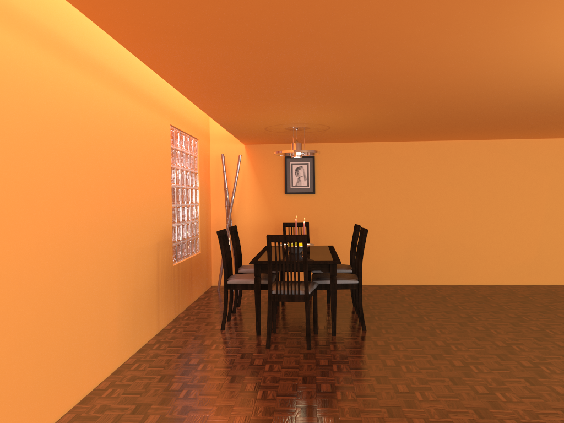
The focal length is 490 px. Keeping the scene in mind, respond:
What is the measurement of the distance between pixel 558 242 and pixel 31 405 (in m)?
5.66

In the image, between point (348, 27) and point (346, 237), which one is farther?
point (346, 237)

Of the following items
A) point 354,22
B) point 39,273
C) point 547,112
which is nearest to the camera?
point 354,22

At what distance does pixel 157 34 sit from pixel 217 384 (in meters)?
1.88

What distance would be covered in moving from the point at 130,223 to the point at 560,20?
2.67 metres

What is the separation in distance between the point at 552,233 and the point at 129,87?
16.3ft

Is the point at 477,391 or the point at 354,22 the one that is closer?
the point at 354,22

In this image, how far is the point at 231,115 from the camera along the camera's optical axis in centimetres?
386

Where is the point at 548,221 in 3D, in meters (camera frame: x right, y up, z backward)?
(3.12, -0.11, -5.73)

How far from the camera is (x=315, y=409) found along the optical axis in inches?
95.4

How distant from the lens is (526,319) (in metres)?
4.15

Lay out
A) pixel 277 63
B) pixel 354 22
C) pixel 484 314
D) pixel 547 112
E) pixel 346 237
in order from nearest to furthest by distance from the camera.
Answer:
pixel 354 22 < pixel 277 63 < pixel 547 112 < pixel 484 314 < pixel 346 237

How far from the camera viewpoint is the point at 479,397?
99.9 inches

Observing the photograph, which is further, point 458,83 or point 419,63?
point 458,83

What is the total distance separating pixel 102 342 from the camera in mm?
2842

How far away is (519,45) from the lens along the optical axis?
7.15 feet

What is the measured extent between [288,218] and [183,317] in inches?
78.9

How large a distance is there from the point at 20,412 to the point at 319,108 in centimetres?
264

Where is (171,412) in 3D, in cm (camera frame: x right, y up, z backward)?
(-54, -99, -241)

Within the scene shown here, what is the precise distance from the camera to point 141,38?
2.01 metres

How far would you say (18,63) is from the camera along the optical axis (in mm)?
2057

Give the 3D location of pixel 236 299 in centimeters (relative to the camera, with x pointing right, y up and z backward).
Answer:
(-42, -81, -449)

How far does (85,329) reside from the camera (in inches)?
104
